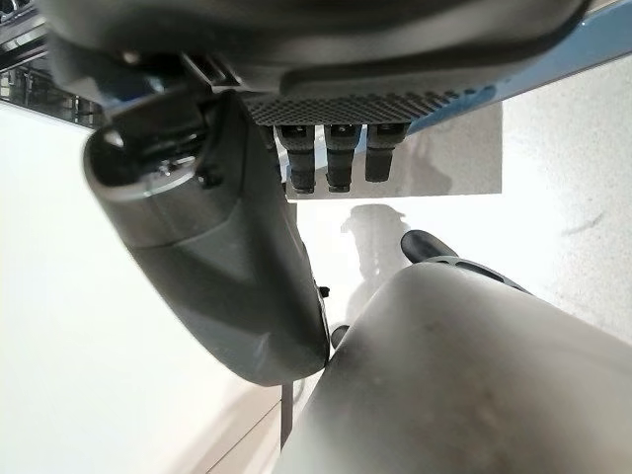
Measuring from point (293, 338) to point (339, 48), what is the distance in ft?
0.20

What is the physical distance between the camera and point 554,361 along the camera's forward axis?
0.07m

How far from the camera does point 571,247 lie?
58.8 cm

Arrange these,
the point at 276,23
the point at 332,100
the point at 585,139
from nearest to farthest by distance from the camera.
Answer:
the point at 276,23 < the point at 332,100 < the point at 585,139

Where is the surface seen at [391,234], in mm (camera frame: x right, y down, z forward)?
(169, -29, 657)

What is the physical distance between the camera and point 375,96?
62 millimetres

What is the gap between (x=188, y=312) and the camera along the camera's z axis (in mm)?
61

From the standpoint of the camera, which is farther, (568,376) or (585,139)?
(585,139)

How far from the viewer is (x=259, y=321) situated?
0.216 feet

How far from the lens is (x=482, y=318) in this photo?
7.9 centimetres

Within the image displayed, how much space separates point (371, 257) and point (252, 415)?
1.281 ft

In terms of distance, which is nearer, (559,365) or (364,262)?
(559,365)

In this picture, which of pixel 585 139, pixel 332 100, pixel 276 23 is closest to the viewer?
pixel 276 23

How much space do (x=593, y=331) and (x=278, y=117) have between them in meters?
0.11

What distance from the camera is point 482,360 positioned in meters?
0.07

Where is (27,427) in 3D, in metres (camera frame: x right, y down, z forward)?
(-0.228, 0.142, 0.232)

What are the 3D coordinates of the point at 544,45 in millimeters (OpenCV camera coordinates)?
(37, -32, 47)

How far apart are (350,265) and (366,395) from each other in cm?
64.8

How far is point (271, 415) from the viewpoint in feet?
1.88

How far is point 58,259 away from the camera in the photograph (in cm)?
25.9

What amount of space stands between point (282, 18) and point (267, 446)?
2.162ft

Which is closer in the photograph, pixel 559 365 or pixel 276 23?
pixel 276 23

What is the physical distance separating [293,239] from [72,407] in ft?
1.05
